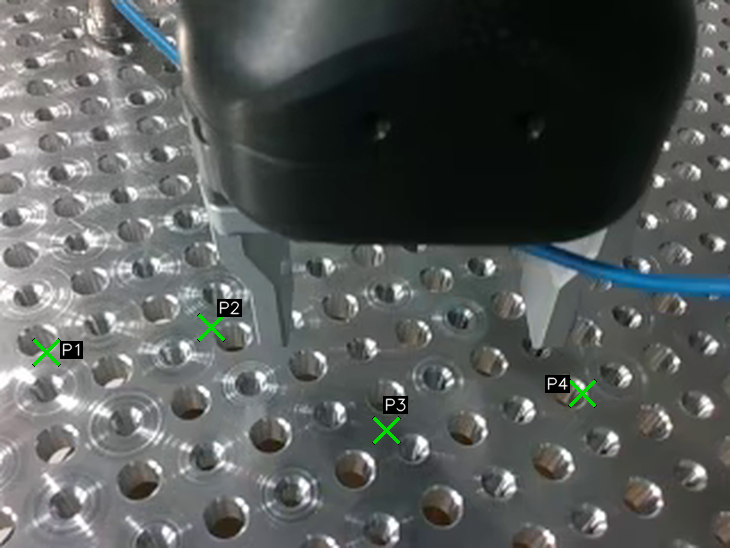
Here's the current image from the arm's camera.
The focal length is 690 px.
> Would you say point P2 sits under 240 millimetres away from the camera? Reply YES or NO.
YES
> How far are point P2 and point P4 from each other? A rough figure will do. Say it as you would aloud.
Ninety-four millimetres
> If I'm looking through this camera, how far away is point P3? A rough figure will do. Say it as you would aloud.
One hundred fifty-nine millimetres
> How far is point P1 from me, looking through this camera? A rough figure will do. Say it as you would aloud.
One hundred sixty-four millimetres
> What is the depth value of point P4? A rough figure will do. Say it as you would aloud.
One hundred seventy millimetres
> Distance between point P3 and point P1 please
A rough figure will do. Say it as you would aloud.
Eighty-two millimetres
